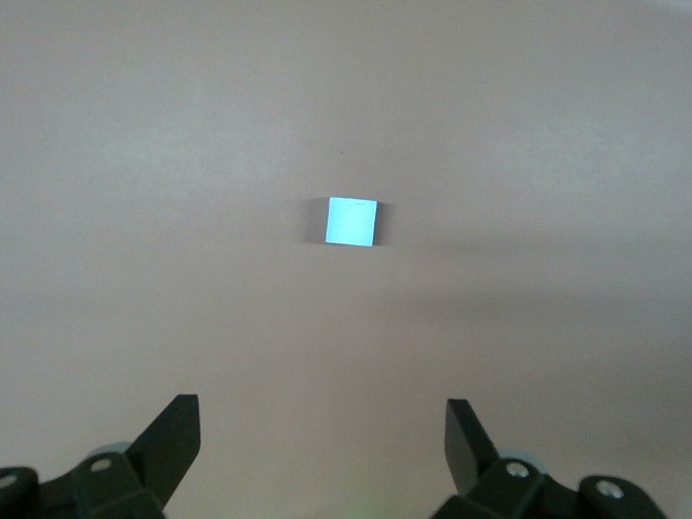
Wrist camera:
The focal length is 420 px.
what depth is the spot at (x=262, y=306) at 0.624 m
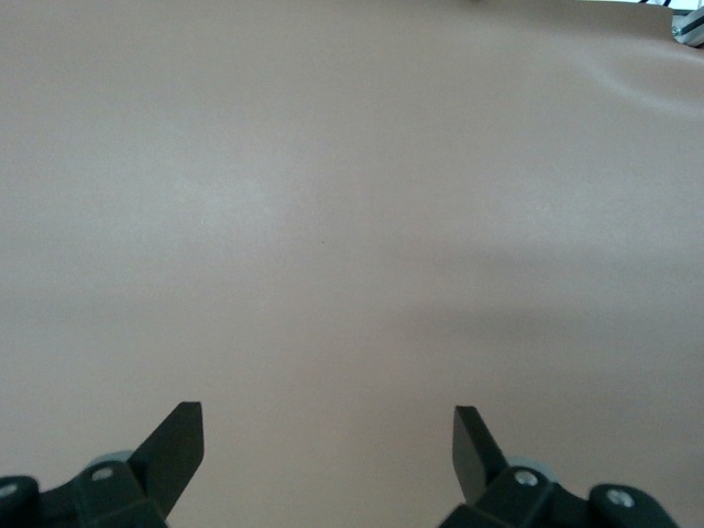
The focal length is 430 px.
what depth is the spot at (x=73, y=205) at 0.582 m
